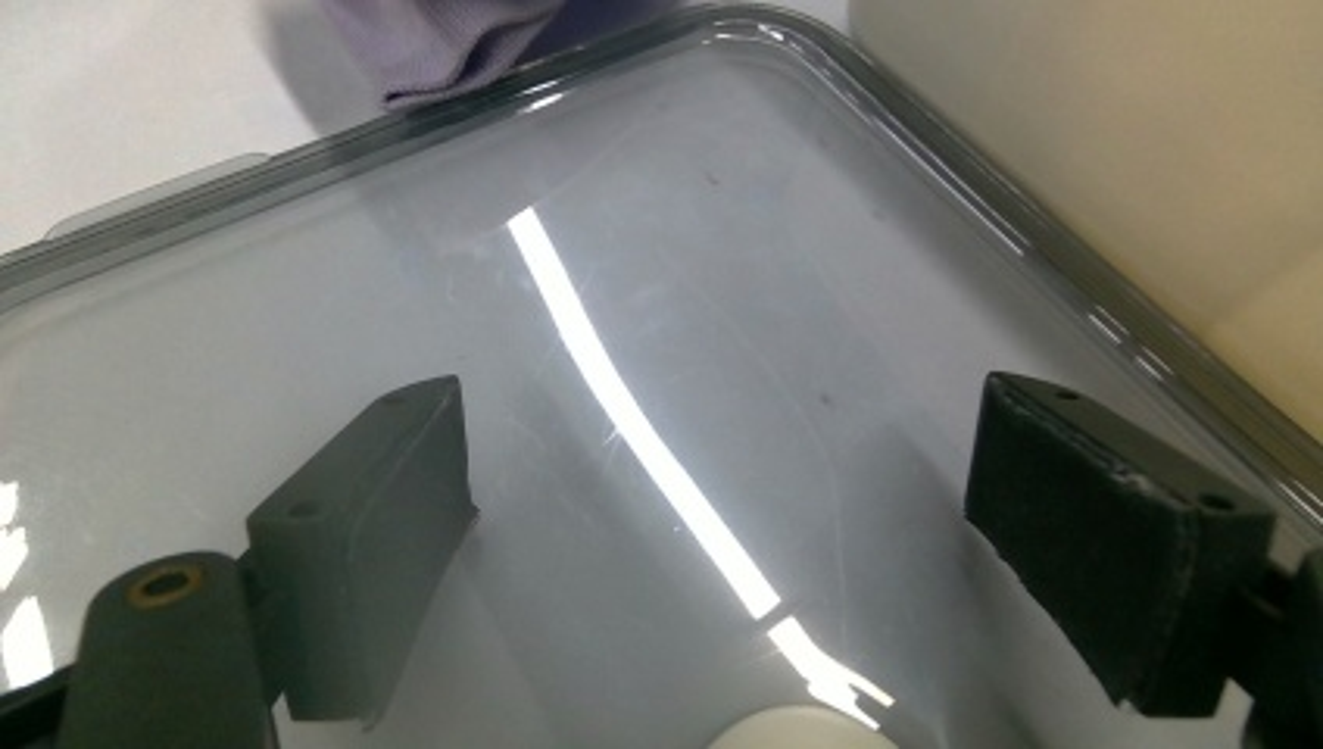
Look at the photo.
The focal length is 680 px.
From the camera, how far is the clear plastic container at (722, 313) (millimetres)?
125 millimetres.

